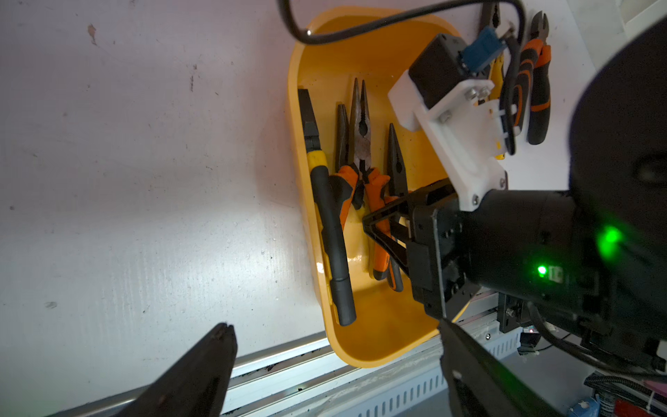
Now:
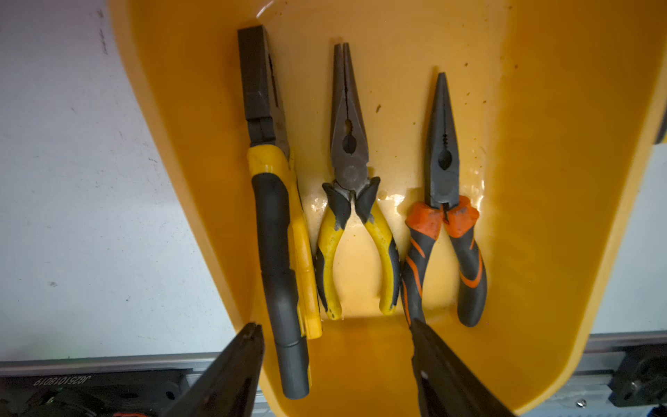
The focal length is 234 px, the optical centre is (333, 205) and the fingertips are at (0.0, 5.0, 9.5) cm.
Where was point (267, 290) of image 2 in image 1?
[325, 241]
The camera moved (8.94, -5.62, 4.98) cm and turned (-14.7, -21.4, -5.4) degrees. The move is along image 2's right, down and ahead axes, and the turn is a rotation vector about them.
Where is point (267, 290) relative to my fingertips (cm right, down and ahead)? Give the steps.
Same point in image 1: (325, 241)
Lens distortion: small
Corrected for the turn = (325, 241) rotated by (14.7, 21.4, 5.4) degrees = (415, 184)
Parallax in x = 415 - 267 = 148 px
Pixels from centre = 415 - 333 = 82 px
Depth = (focal length · move right - pixels from centre · move ahead) / parallax = (234 · 8.94 - 82 · 4.98) / 148 = (2091.96 - 408.36) / 148 = 1683.6 / 148 = 11.4 cm
Right of the camera ≈ -3.3 cm
Down from the camera ≈ 3.9 cm
From the fingertips = (right, down, depth) - fingertips = (-3.3, 3.9, 11.4) - (0.0, 5.0, 9.5) = (-3.3, -1.1, 1.9) cm
Would the fingertips close on that exact spot? no
